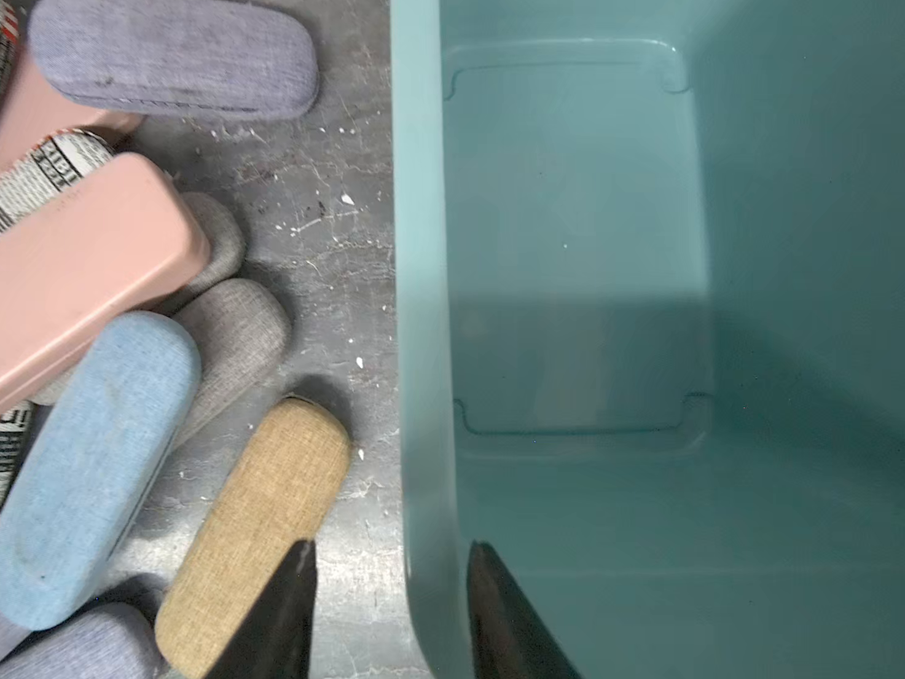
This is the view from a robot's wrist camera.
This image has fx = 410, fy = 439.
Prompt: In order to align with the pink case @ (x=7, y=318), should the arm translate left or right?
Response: left

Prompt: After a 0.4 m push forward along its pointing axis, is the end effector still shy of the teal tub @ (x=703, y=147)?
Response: no

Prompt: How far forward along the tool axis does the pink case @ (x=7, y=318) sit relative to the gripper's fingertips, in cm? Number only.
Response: 12.8

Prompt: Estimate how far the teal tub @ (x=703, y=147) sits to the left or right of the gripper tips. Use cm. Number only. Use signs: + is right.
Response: +19.9

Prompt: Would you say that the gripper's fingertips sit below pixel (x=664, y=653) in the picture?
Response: no

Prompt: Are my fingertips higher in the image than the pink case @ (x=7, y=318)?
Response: no

